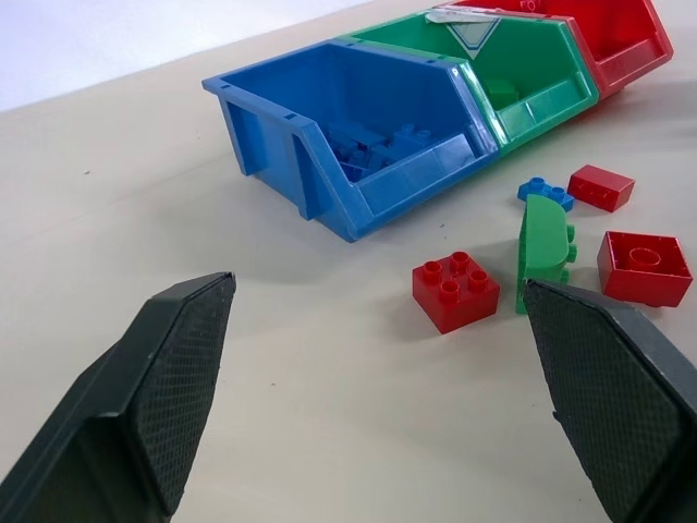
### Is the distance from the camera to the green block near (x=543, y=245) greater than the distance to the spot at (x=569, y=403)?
yes

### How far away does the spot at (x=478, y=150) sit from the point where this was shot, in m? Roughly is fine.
0.26 m

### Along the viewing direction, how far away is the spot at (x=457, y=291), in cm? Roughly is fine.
20 cm

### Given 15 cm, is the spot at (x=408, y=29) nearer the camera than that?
no

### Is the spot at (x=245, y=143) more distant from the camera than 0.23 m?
yes

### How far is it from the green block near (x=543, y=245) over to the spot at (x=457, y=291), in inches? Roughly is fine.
2 in

